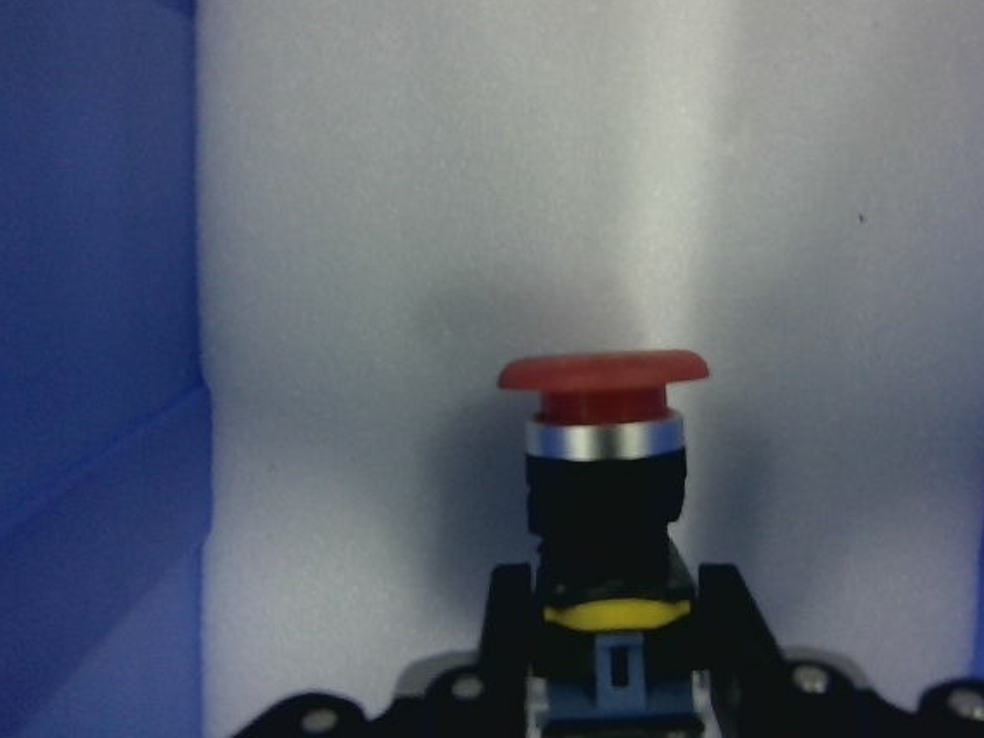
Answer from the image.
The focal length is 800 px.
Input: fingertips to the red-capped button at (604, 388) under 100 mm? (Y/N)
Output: Y
